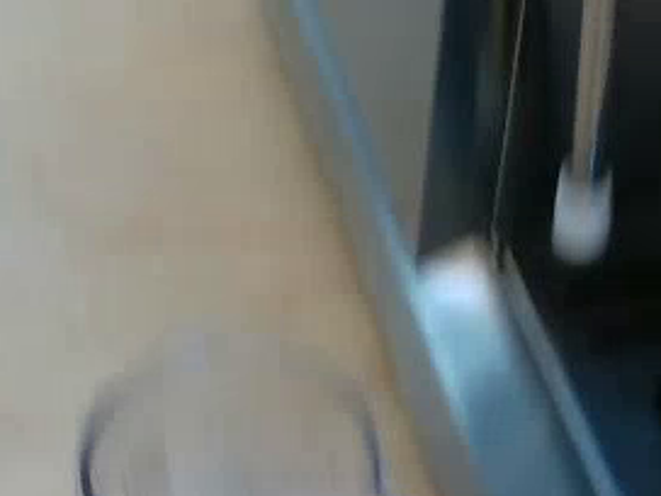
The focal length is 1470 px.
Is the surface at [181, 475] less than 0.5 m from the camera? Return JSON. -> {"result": true}
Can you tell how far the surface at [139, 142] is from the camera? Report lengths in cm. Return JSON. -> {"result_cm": 46.9}
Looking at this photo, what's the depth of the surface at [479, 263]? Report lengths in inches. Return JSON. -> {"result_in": 14.4}
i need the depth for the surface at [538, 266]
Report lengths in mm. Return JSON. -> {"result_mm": 363}
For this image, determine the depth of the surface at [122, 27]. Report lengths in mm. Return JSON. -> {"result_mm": 505}
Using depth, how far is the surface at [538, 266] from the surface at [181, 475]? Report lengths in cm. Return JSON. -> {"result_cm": 11.0}
